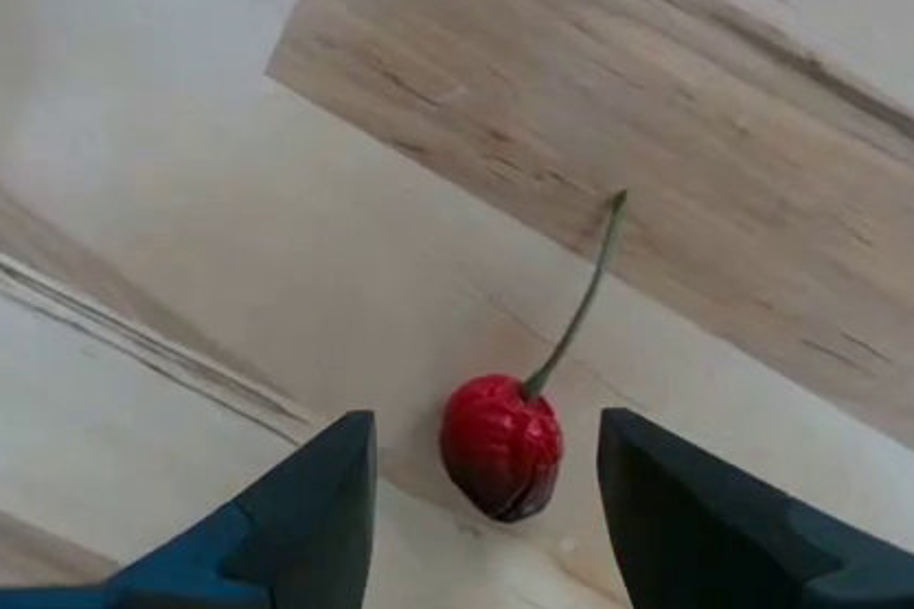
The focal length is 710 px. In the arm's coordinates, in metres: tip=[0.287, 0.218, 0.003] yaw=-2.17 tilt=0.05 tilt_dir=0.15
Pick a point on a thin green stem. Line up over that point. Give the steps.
Thin green stem: pixel (540, 377)
Spot straight below the gripper: (493, 438)
Offset right in the picture ~ 0.008 m
Offset up in the picture ~ 0.006 m
Picture right, in the arm's axes = (cos(yaw), sin(yaw)) = (cos(-2.17), sin(-2.17)) = (-0.564, -0.826)
Picture up, in the arm's axes = (-sin(yaw), cos(yaw)) = (0.826, -0.564)
Move = offset right * picture right + offset up * picture up = 0.008 * (-0.564, -0.826) + 0.006 * (0.826, -0.564) = (0.000, -0.010) m
Target = tip + move = (0.287, 0.218) + (0.000, -0.010) = (0.287, 0.208) m
Length of the move = sqrt(0.000**2 + (-0.010)**2) = 0.010 m
Lined up before the move (within 0.02 m)? 0.010 < 0.02, so yes
